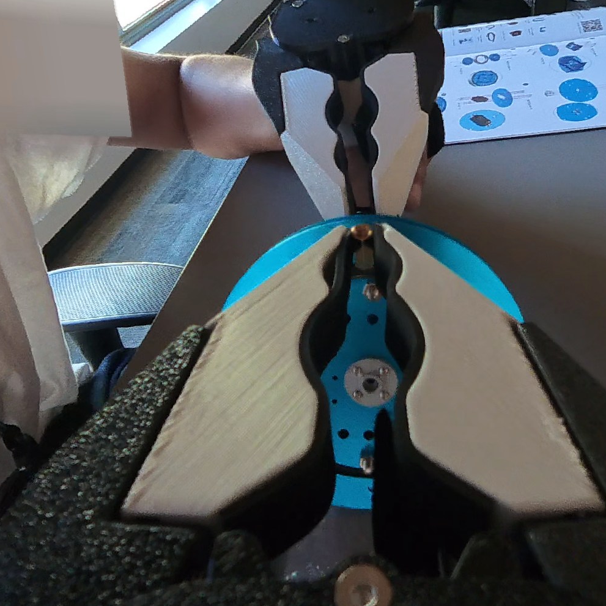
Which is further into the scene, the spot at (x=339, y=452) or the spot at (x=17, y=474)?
The spot at (x=17, y=474)
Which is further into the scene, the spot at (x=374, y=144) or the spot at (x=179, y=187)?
The spot at (x=179, y=187)
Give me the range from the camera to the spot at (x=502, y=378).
80 millimetres
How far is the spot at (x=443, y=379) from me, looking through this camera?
81 millimetres
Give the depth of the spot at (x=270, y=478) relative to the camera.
70 millimetres
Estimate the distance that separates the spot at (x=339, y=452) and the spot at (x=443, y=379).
118 millimetres
